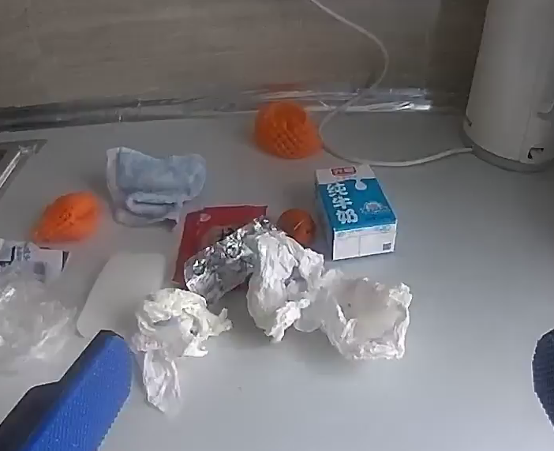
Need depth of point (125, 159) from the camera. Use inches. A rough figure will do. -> 22 inches
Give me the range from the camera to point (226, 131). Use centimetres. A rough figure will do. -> 69 centimetres
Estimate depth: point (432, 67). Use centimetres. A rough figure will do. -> 67 centimetres
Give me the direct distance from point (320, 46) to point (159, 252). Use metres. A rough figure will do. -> 0.37 metres
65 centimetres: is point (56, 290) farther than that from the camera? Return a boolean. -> false
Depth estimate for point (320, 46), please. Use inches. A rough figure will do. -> 26 inches
